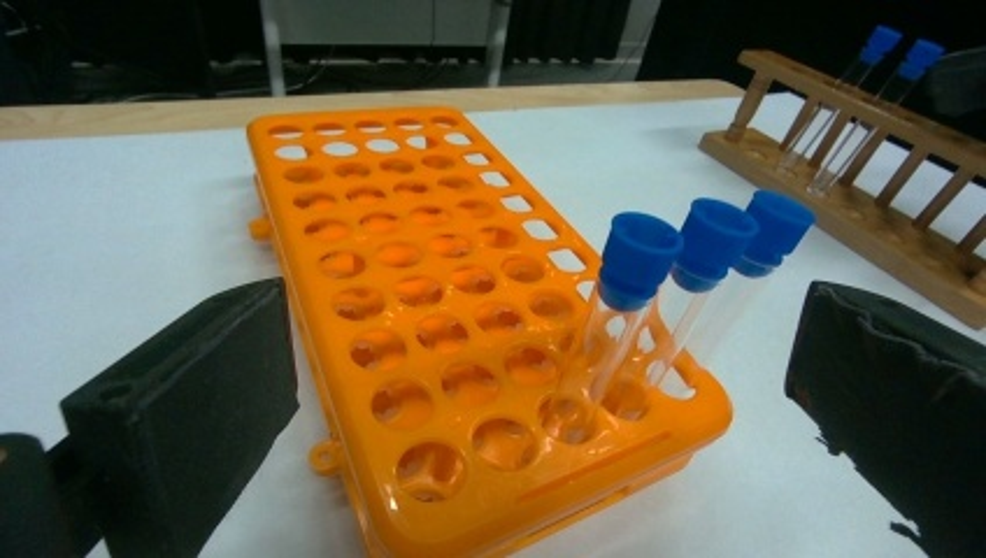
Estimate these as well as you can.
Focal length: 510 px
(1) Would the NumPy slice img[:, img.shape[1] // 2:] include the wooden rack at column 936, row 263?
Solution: yes
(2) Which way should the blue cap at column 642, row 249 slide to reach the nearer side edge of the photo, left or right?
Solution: right
